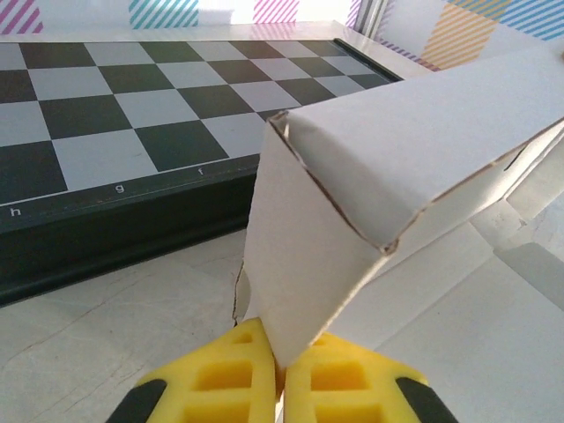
To fix the centring error on the checkered chessboard @ x=97, y=114, should the camera be rotated right or left? Answer: left
With x increasing rightward, is the step dx from the box @ x=394, y=187 to the image centre positive? Answer: no
